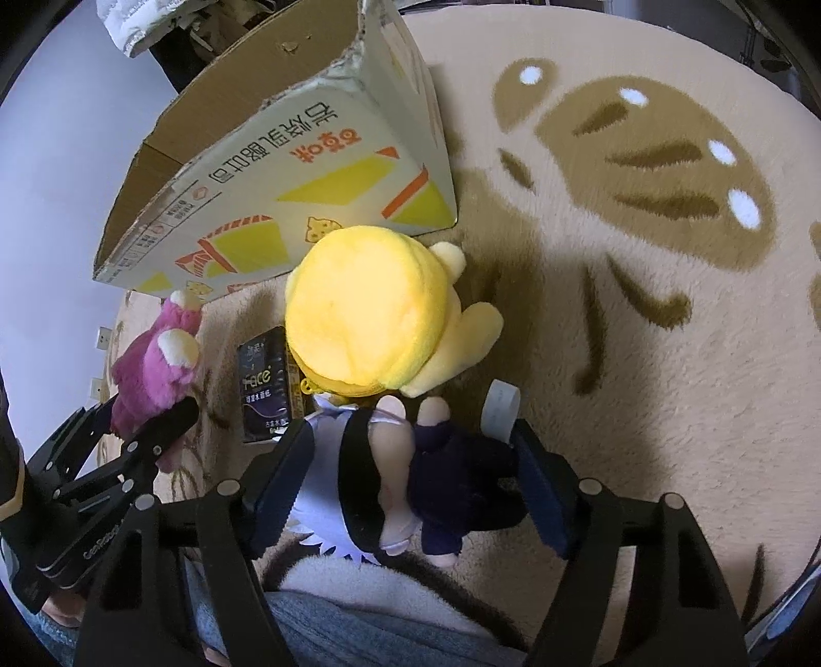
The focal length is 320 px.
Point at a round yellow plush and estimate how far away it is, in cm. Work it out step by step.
Pixel: (370, 308)
Edge pixels: (393, 231), (395, 391)
Span in pixels = √((395 - 393)² + (391 - 231)²) = 160 px
Actual span ≈ 6.4 cm
Distance from the camera = focal length · actual span / span in pixels = 320 · 6.4 / 160 = 12.8 cm
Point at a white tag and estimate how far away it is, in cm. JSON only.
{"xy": [501, 406], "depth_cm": 10.5}
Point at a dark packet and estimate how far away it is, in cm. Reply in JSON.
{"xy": [265, 385], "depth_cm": 16.5}
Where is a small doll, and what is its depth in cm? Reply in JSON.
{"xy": [395, 462], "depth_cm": 10.9}
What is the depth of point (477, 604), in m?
0.116
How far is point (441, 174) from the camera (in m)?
0.135
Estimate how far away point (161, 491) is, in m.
0.225
